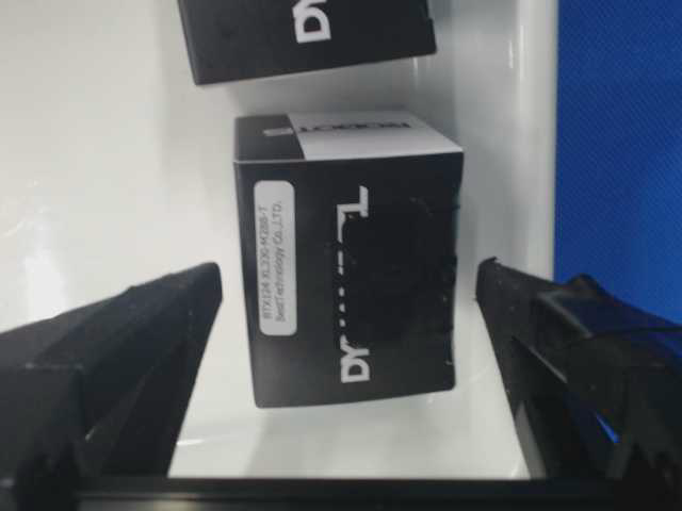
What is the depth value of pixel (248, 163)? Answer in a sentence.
The distance from the camera to pixel (248, 163) is 0.141 m.
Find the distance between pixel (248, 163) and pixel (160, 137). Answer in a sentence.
The estimated distance from pixel (160, 137) to pixel (248, 163) is 0.061 m.
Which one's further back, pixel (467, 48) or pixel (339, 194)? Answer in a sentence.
Measured from the camera, the farther of pixel (467, 48) and pixel (339, 194) is pixel (467, 48).
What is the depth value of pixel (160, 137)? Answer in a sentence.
Measured from the camera, pixel (160, 137) is 0.191 m away.
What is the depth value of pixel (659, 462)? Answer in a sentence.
Pixel (659, 462) lies at roughly 0.086 m from the camera.
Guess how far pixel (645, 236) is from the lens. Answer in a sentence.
Pixel (645, 236) sits 0.217 m from the camera.
